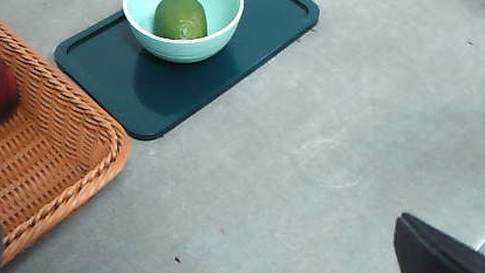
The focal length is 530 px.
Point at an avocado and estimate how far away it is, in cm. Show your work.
Pixel: (182, 16)
Edge pixels: (155, 16), (205, 16)
Span in pixels = 205 - 155 = 50 px
True span ≈ 5.0 cm
Distance = focal length * true span / span in pixels = 530 * 5.0 / 50 = 53.0 cm
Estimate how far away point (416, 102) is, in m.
0.514
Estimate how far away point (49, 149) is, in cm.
46.9
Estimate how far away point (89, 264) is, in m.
0.415
